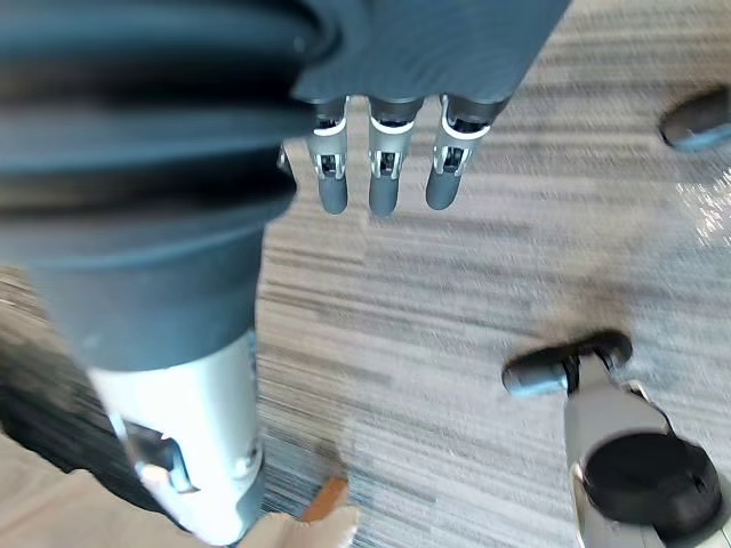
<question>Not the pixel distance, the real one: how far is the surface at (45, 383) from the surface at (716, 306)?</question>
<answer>174.8 centimeters</answer>
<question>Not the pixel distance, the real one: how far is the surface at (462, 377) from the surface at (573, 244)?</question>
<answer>31.2 centimeters</answer>
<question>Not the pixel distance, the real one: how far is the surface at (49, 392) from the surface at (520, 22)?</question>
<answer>157.9 centimeters</answer>
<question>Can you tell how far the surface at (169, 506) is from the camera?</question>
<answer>10.5 centimeters</answer>
